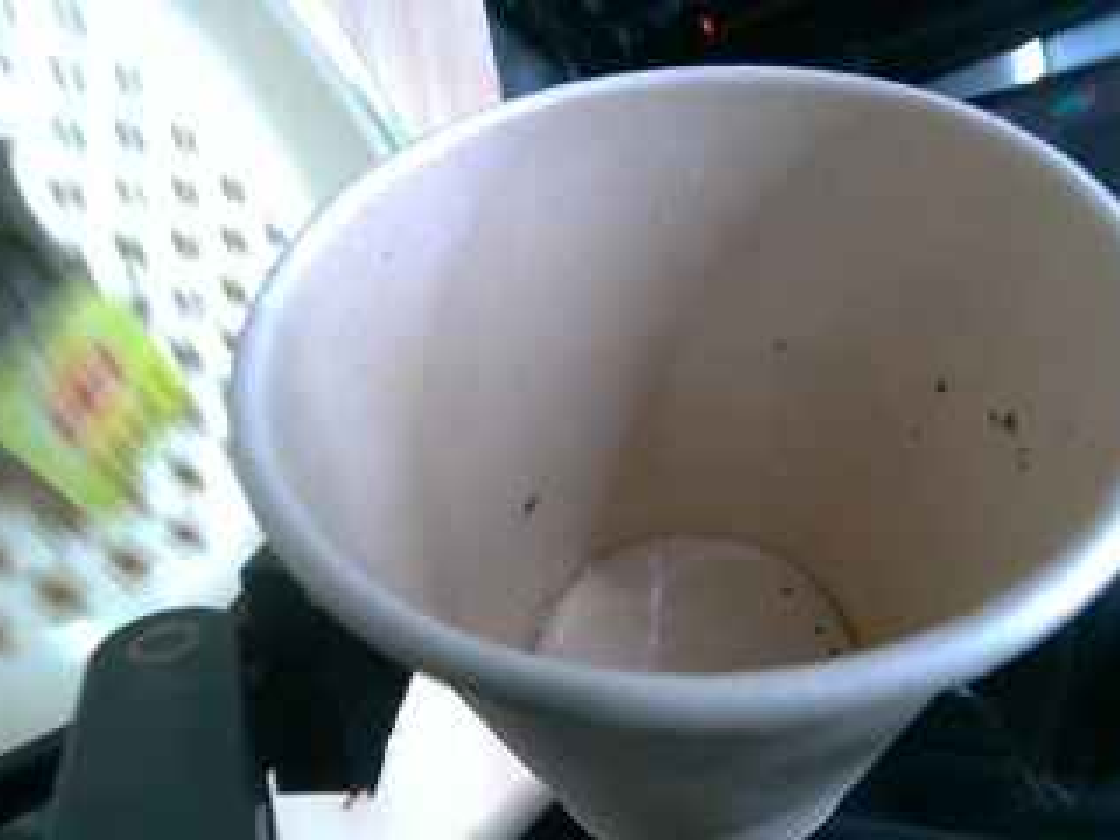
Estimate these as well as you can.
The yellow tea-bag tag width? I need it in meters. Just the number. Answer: 0.028
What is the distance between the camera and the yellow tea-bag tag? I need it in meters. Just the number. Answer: 0.121
